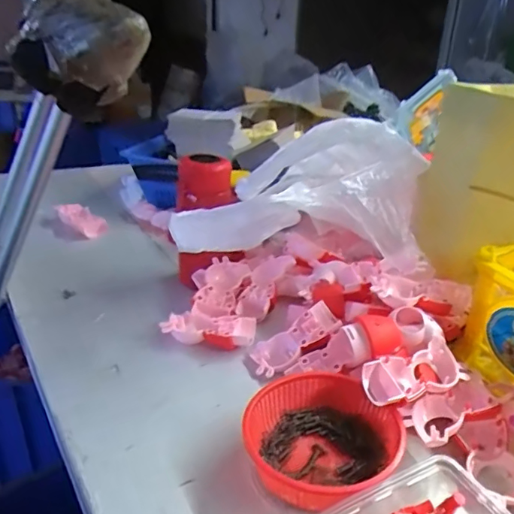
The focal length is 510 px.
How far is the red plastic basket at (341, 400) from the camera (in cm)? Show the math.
Opposite edges: (242, 440), (406, 440)
Actual span ~ 14.4 cm
Span in the image = 406 - 242 = 164 px
Depth = focal length * actual span / span in the image = 510 * 14.4 / 164 = 44.8 cm
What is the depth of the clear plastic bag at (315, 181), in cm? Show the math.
Opposite edges: (169, 229), (417, 246)
Actual span ~ 29.9 cm
Span in the image = sqrt((417 - 169)**2 + (246 - 229)**2) = 249 px
Depth = focal length * actual span / span in the image = 510 * 29.9 / 249 = 61.2 cm
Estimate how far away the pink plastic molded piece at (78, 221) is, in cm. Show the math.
Opposite edges: (59, 205), (102, 233)
Actual span ~ 8.6 cm
Span in the image = sqrt((102 - 59)**2 + (233 - 205)**2) = 51 px
Depth = focal length * actual span / span in the image = 510 * 8.6 / 51 = 86.0 cm
